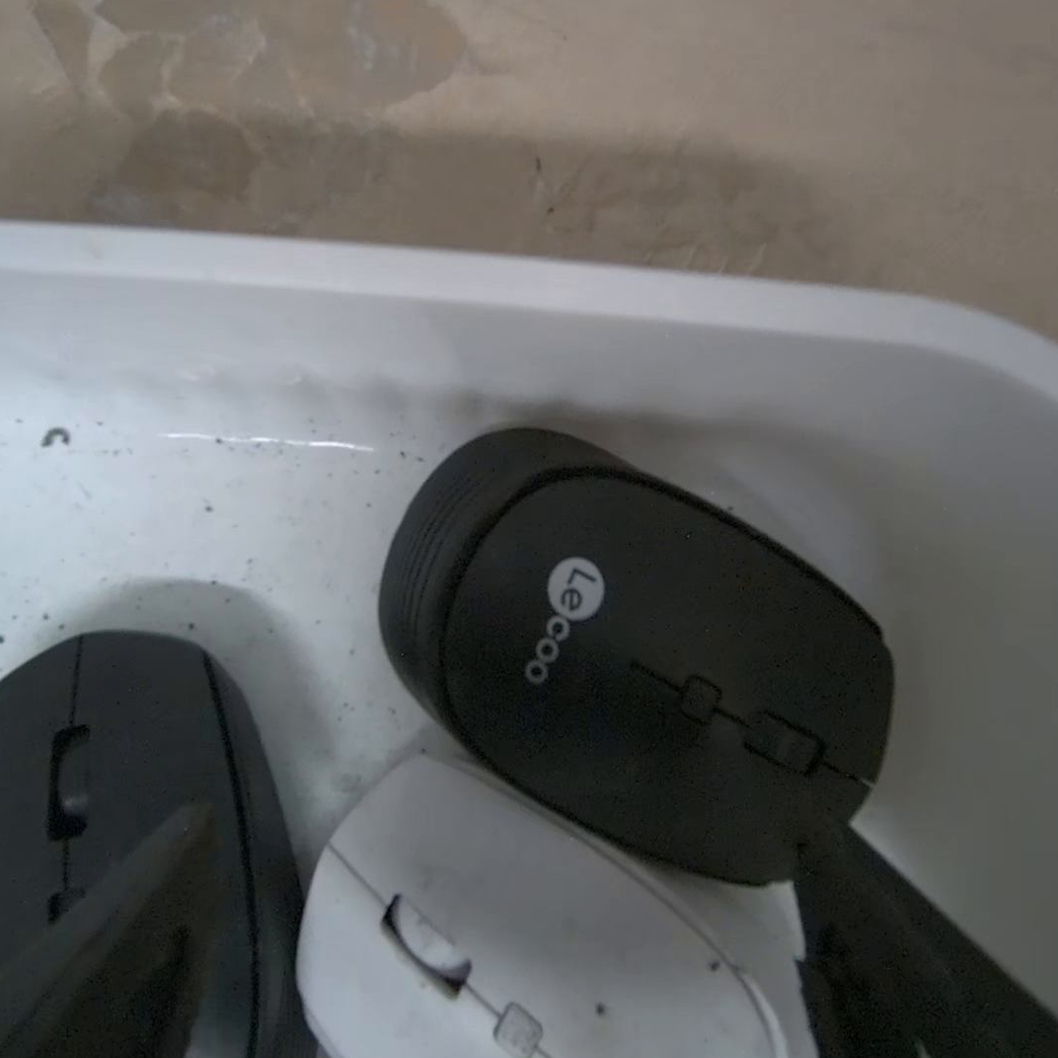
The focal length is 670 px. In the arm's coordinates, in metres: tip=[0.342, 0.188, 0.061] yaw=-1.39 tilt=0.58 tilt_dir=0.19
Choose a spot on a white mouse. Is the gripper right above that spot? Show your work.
White mouse: at (491, 942)
Spot straight below the gripper: (508, 796)
Offset right in the image ≈ -0.003 m
Offset up in the image ≈ -0.022 m
Image right, in the arm's axes = (cos(yaw), sin(yaw)) = (cos(-1.39), sin(-1.39)) = (0.180, -0.984)
Image up, in the arm's axes = (-sin(yaw), cos(yaw)) = (0.984, 0.180)
Move = offset right × image right + offset up × image up = -0.003 × (0.180, -0.984) + (-0.022) × (0.984, 0.180) = (-0.022, -0.001) m
Goal = tip + move = (0.342, 0.188) + (-0.022, -0.001) = (0.320, 0.187) m
Length of the move = √((-0.022)² + (-0.001)²) = 0.022 m
Lined up (within 0.02 m)? 0.022 ≥ 0.02, so no
